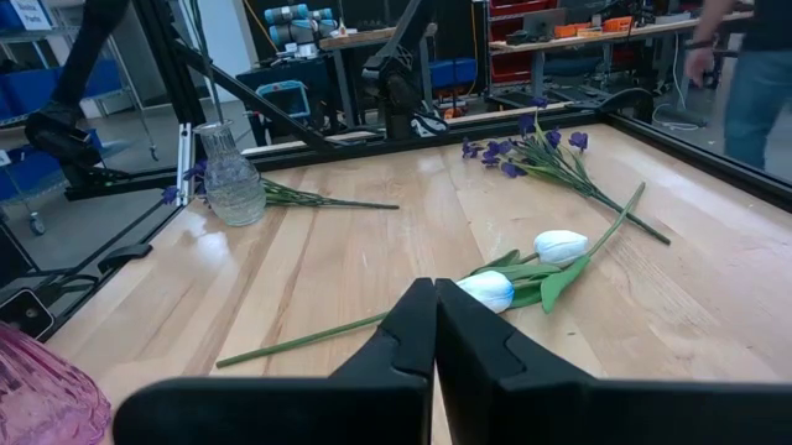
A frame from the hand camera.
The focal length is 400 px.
Scanning this image right to left, as in Arabic, would you reach the purple vase seen at column 53, row 402 before or after the centre?
=> After
Along the image's horizontal, which way should someone push the green stem seen at column 309, row 339 to move it toward the purple vase seen at column 53, row 402, left or right?
=> Left
From the wrist camera's view, if the gripper slides right, is it moving away from or toward the green stem seen at column 309, row 339?
=> Away from
